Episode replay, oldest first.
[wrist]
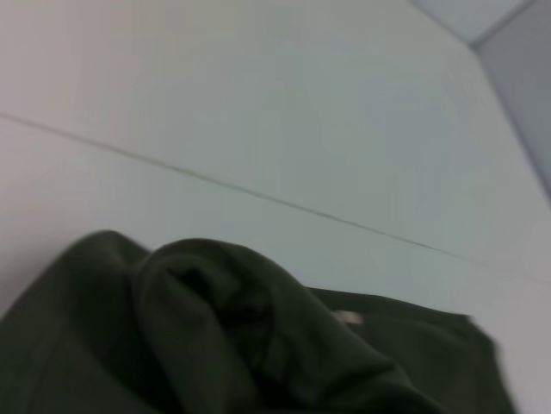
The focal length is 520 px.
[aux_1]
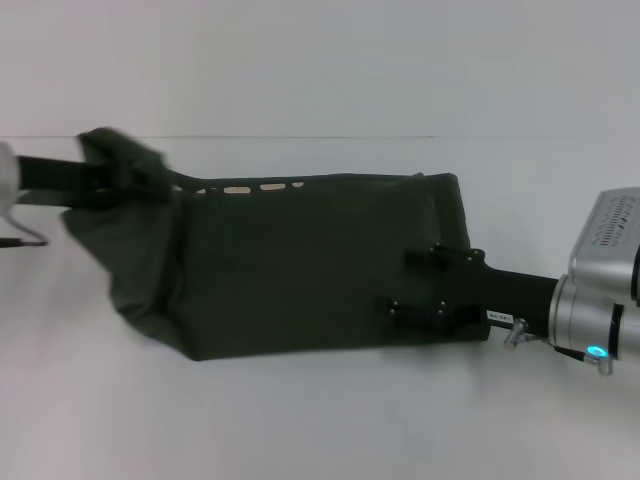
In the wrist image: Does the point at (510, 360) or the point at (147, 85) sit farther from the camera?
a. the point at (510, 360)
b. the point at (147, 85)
a

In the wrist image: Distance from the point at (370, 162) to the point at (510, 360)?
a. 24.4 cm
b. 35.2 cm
a

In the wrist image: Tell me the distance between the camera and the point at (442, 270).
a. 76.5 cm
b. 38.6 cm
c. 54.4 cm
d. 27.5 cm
c

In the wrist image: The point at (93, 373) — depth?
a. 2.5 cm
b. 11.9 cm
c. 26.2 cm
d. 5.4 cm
c

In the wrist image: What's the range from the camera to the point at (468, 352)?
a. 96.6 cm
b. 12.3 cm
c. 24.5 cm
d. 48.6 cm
d

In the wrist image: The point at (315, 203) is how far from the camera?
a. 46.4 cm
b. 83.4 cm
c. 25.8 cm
a

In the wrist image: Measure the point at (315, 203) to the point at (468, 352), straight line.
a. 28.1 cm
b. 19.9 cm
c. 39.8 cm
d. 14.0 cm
b

